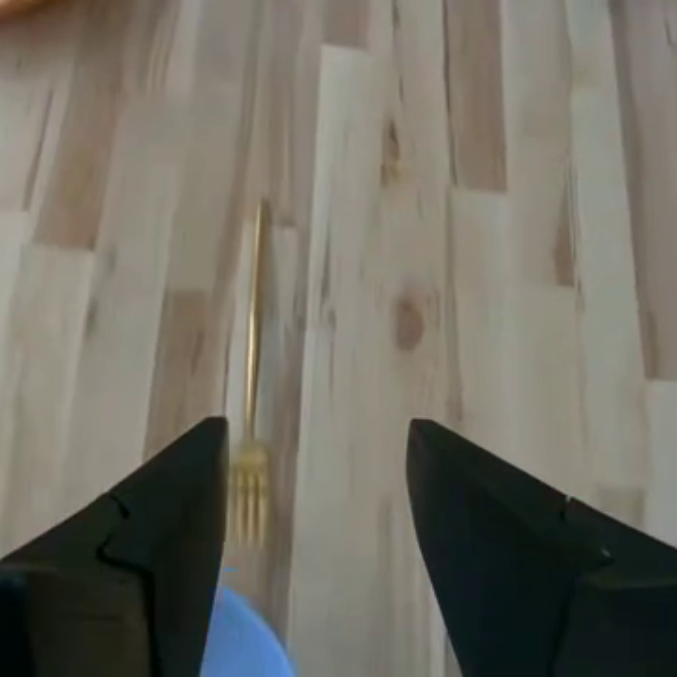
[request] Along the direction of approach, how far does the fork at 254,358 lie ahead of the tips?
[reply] around 9.7 inches
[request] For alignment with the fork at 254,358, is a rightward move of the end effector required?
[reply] no
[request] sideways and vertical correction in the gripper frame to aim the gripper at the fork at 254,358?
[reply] 0.9 inches left, 3.1 inches down
